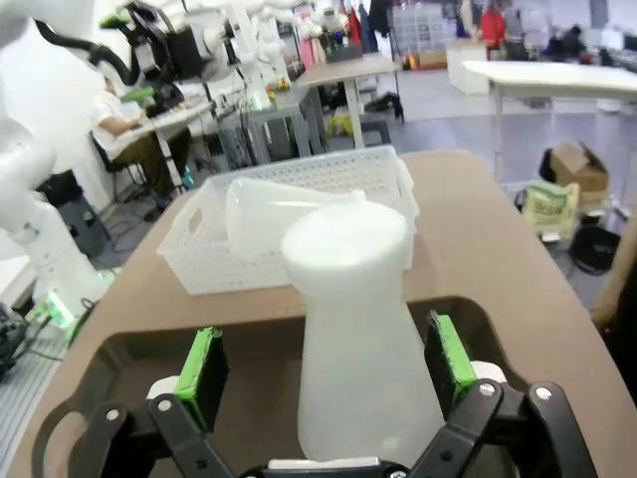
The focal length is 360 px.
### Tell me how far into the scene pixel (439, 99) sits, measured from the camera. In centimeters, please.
Maybe 456 centimetres.

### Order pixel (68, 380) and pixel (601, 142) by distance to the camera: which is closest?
Should be pixel (68, 380).

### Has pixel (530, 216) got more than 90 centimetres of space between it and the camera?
Yes.

